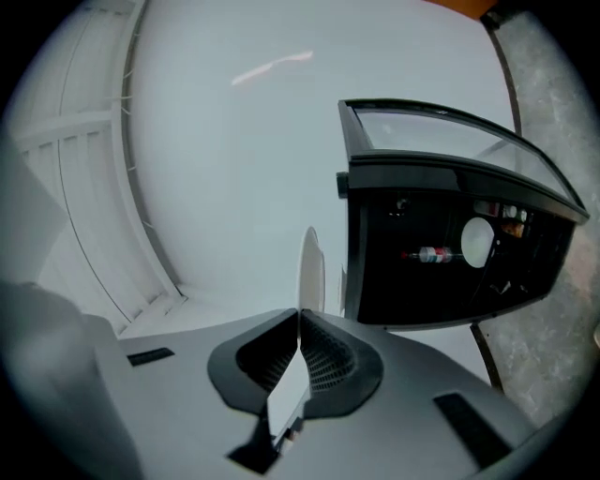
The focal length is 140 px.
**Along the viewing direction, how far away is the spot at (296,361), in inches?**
Approximately 26.5in.

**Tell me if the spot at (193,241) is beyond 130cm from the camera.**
No

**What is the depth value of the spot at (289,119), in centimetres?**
Roughly 45.2cm.

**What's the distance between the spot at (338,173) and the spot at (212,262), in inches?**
Looks like 40.7in.

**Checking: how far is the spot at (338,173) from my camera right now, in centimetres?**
I'd estimate 17.5cm.

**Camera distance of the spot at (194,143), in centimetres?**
About 57.8cm from the camera.

